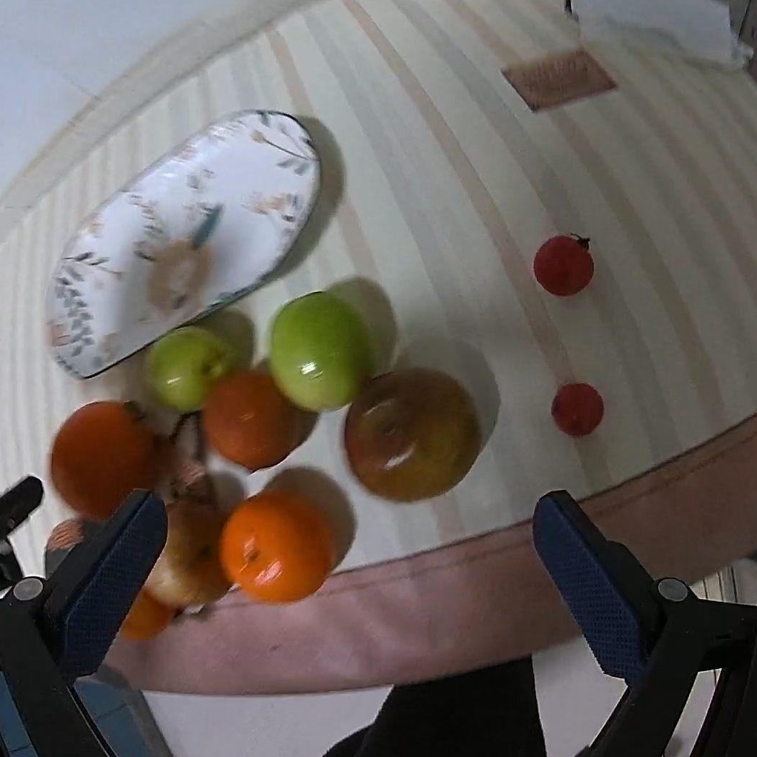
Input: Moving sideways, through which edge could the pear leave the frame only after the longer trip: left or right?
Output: right
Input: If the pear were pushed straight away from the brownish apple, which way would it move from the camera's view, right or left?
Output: left
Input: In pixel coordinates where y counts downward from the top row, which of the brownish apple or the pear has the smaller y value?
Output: the brownish apple
